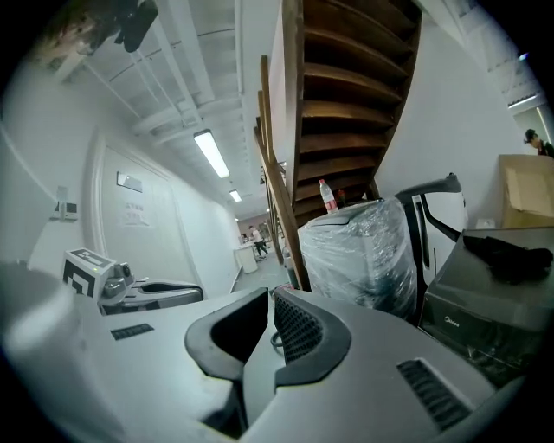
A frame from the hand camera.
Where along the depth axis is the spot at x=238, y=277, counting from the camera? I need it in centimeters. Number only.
310

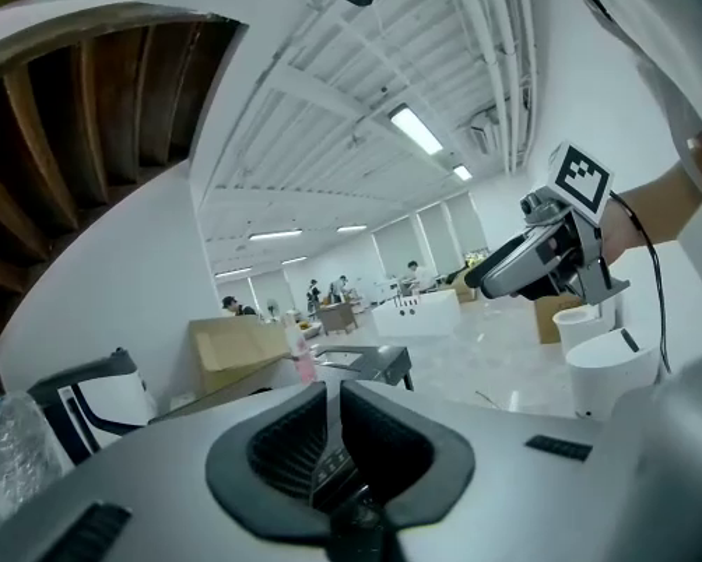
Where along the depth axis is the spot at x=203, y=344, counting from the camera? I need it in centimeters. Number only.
89

